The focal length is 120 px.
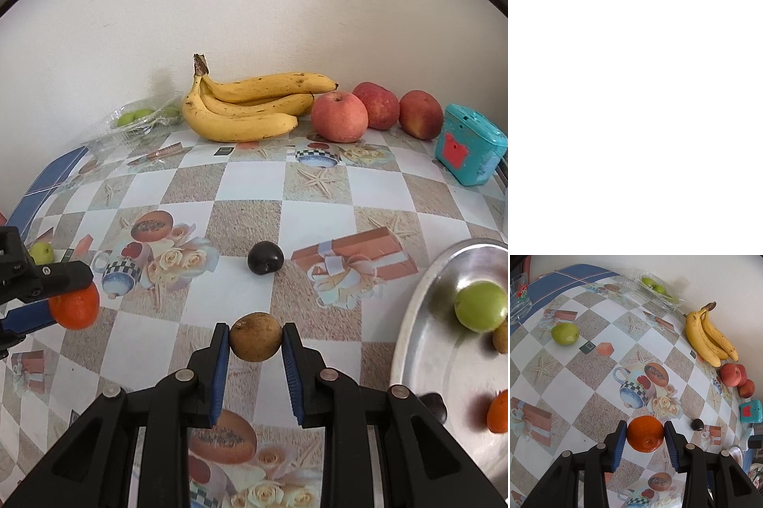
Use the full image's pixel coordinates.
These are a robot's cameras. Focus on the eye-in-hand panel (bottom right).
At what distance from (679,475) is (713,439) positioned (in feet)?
0.405

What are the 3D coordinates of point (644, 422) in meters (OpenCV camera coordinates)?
(0.007, 0.038, 0.106)

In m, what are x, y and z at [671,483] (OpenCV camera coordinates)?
(0.062, 0.191, 0.156)

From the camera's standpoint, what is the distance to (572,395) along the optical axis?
158 millimetres

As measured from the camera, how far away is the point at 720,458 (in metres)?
0.052

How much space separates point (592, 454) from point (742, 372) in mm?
458

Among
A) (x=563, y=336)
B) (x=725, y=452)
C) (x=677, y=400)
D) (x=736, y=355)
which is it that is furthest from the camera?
(x=736, y=355)

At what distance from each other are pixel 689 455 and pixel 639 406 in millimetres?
131

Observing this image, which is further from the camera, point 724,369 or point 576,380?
point 724,369

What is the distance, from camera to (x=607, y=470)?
5.9 centimetres

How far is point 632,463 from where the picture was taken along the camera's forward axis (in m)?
0.153

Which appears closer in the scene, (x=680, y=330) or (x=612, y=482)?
(x=612, y=482)

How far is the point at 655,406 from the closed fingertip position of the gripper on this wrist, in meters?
0.075

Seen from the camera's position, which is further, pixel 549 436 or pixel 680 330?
pixel 680 330

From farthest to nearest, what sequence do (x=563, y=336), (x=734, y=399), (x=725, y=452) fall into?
(x=734, y=399) > (x=563, y=336) > (x=725, y=452)

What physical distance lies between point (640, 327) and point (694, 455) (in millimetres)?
248

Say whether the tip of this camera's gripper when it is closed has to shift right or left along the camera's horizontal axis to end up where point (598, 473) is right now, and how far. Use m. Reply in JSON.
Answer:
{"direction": "left", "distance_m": 0.030}

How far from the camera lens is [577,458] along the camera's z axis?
0.063 m

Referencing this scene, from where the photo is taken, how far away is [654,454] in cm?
16.9

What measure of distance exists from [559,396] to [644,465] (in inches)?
6.66

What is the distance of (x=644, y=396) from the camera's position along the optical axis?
19.7 cm

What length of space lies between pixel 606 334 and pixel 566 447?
202mm

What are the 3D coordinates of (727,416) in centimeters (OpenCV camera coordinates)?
(26.4, 9.5, 26.3)

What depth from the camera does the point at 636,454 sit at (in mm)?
160

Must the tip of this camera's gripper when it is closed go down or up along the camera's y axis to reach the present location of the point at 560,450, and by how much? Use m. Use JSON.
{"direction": "down", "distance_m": 0.048}

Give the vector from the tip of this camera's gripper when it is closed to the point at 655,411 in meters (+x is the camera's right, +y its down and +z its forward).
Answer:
(0.024, 0.004, 0.069)

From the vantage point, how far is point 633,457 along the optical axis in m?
0.157
